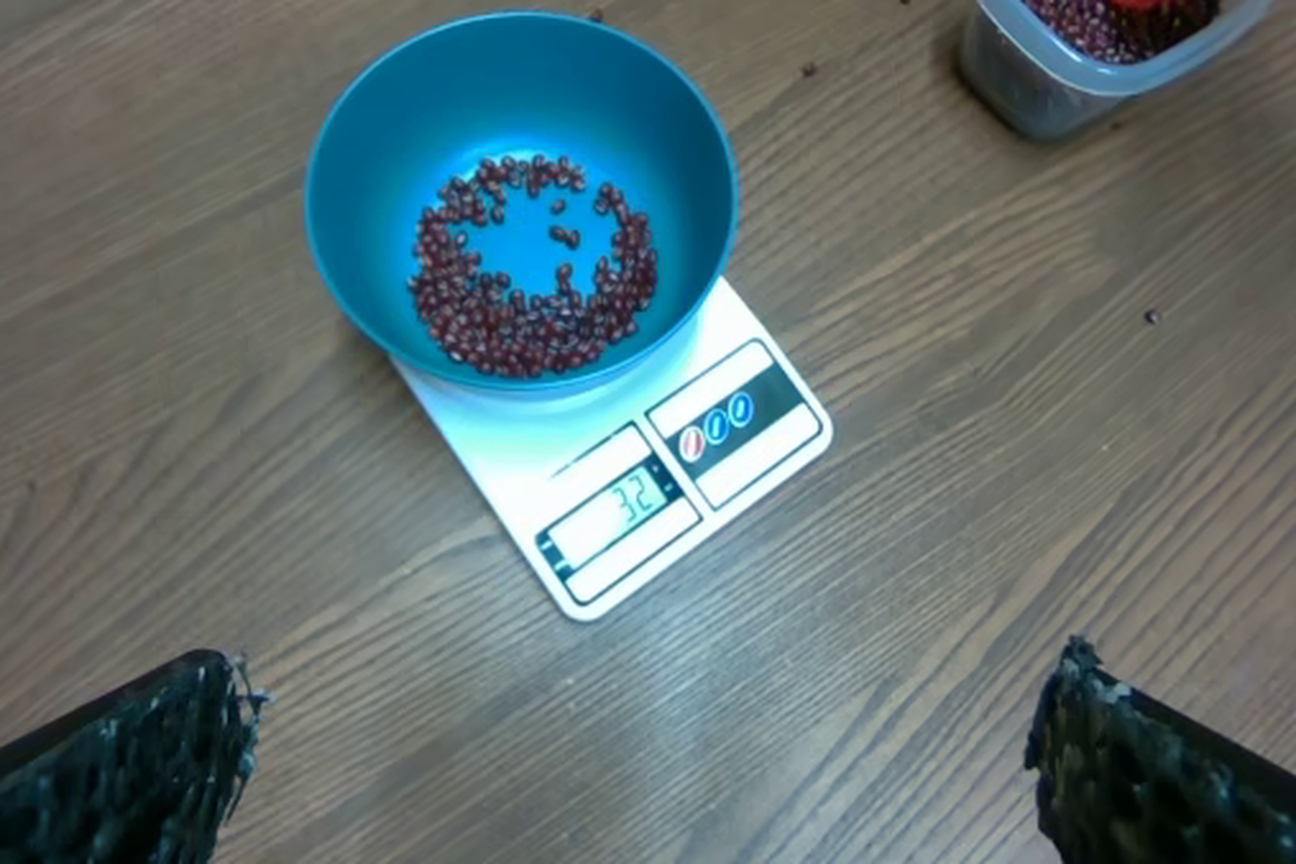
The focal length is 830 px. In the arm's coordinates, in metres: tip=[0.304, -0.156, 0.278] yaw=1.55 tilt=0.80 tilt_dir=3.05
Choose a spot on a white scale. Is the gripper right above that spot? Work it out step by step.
White scale: at (622, 466)
Spot straight below the gripper: (600, 700)
Error right in the picture ~ 0.007 m
Error up in the picture ~ 0.100 m
Picture right, in the arm's axes = (cos(yaw), sin(yaw)) = (cos(1.55), sin(1.55)) = (0.021, 1.000)
Picture up, in the arm's axes = (-sin(yaw), cos(yaw)) = (-1.000, 0.021)
Move = error right * picture right + error up * picture up = 0.007 * (0.021, 1.000) + 0.100 * (-1.000, 0.021) = (-0.100, 0.009) m
Goal = tip + move = (0.304, -0.156) + (-0.100, 0.009) = (0.204, -0.147) m
Distance to move = sqrt((-0.100)**2 + 0.009**2) = 0.100 m
Lined up (within 0.02 m)? 0.100 >= 0.02, so no
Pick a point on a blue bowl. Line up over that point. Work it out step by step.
Blue bowl: at (520, 83)
Spot straight below the gripper: (600, 700)
Error right in the picture ~ -0.044 m
Error up in the picture ~ 0.259 m
Picture right, in the arm's axes = (cos(yaw), sin(yaw)) = (cos(1.55), sin(1.55)) = (0.021, 1.000)
Picture up, in the arm's axes = (-sin(yaw), cos(yaw)) = (-1.000, 0.021)
Move = error right * picture right + error up * picture up = -0.044 * (0.021, 1.000) + 0.259 * (-1.000, 0.021) = (-0.260, -0.039) m
Goal = tip + move = (0.304, -0.156) + (-0.260, -0.039) = (0.044, -0.195) m
Distance to move = sqrt((-0.260)**2 + (-0.039)**2) = 0.263 m
Lined up already (within 0.02 m)? 0.263 >= 0.02, so no
